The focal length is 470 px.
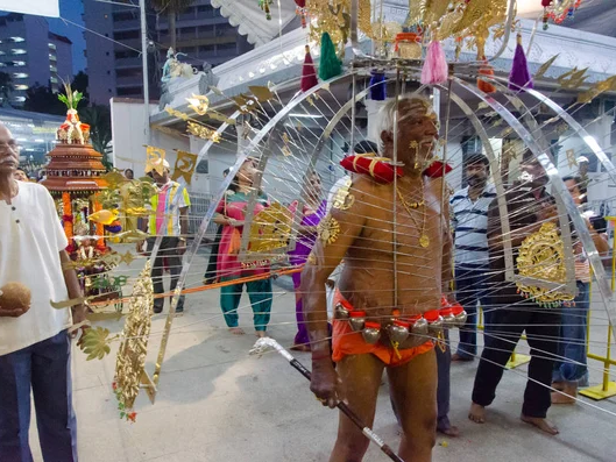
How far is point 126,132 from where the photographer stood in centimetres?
1037

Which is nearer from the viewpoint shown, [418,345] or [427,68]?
[427,68]

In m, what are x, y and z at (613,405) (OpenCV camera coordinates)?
(1.99, 1.14, 3.03)

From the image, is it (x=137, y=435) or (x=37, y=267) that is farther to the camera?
(x=137, y=435)

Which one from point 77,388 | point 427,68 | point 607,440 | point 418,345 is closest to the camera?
point 427,68

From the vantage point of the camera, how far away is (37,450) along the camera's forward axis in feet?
8.60

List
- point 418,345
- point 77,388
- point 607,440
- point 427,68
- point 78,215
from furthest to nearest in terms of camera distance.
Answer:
point 78,215 > point 77,388 > point 607,440 > point 418,345 > point 427,68

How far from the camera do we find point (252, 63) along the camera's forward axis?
6.93 metres

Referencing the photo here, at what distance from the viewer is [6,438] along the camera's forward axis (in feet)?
6.33

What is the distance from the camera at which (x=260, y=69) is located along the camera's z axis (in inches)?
254

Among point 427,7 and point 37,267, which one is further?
point 37,267

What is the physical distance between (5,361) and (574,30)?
6.76 m

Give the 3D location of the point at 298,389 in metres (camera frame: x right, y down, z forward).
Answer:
(-0.07, 1.12, 3.34)

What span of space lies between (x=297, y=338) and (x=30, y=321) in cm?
258

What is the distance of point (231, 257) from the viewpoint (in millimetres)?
4166

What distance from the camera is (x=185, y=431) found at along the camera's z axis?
279 cm

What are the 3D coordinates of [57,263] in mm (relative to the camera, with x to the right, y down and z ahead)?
(-1068, 139, 2021)

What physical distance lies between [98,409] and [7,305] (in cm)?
158

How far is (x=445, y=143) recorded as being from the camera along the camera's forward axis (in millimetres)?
1478

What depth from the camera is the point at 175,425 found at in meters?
2.85

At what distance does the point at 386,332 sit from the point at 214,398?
1.91 m

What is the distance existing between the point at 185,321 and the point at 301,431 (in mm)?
2489

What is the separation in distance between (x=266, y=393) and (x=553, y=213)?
7.08 ft
